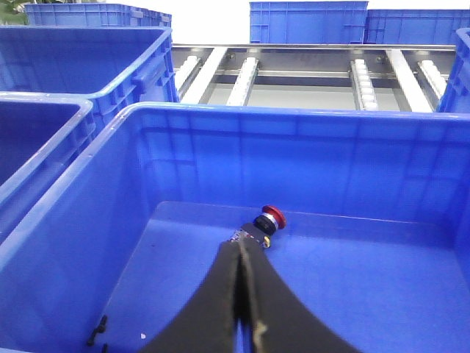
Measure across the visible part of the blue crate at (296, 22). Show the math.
Physical size ≈ 41.7 cm
Edges: (250, 22), (364, 22)
Size in pixels = 364 - 250 = 114 px
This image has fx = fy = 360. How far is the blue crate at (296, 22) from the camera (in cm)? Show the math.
Depth = focal length · physical size / size in pixels = 360 · 41.7 / 114 = 131.7 cm
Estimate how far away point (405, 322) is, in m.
0.379
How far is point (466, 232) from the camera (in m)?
0.422
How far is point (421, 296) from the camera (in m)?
0.403
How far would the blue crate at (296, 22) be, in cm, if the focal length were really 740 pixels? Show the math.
Depth = focal length · physical size / size in pixels = 740 · 41.7 / 114 = 270.7 cm
